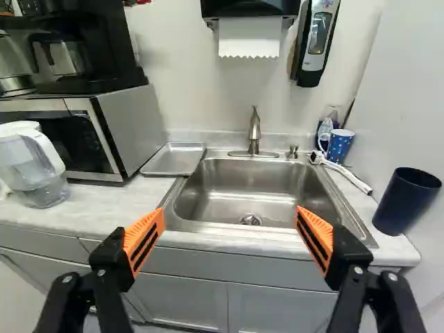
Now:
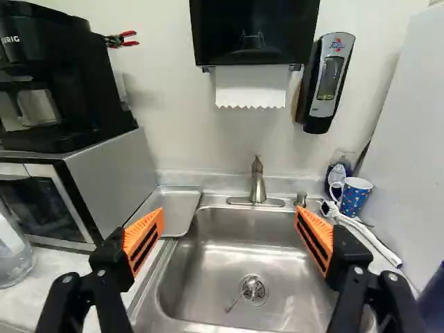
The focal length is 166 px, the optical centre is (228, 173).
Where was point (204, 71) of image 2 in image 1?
[208, 25]
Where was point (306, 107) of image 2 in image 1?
[299, 62]
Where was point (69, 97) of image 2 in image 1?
[94, 47]
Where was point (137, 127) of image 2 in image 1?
[147, 83]
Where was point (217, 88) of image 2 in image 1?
[220, 39]
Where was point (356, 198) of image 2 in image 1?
[340, 145]
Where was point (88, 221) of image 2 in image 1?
[115, 153]
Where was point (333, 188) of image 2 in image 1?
[321, 141]
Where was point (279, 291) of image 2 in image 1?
[272, 223]
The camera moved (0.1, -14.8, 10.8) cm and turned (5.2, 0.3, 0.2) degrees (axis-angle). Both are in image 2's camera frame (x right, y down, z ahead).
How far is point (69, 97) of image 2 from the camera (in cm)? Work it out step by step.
Match in image 1: (94, 47)
Lens distortion: small
With the camera's turn undone = (94, 47) rotated by (-5.2, -0.3, -0.2) degrees = (100, 69)
Parallax in x = 100 - 69 = 31 px
Pixels from centre = 100 - 228 = -128 px
Depth = (focal length · move right - pixels from centre · move ahead) / parallax = (166 · 0.1 - (-128) · 10.8) / 31 = (16.6 - (-1382.4)) / 31 = 1399 / 31 = 45.1 cm
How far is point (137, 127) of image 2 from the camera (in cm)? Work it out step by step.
Match in image 1: (147, 83)
Lens distortion: small
With the camera's turn undone = (147, 83) rotated by (-5.2, -0.3, -0.2) degrees = (149, 102)
Parallax in y = 102 - 127 = -25 px
Pixels from centre = 102 - 173 = -71 px
Depth = (focal length · move down - pixels from centre · move ahead) / parallax = (166 · (-14.8) - (-71) · 10.8) / (-25) = (-2456.8 - (-766.8)) / (-25) = -1690 / (-25) = 67.6 cm
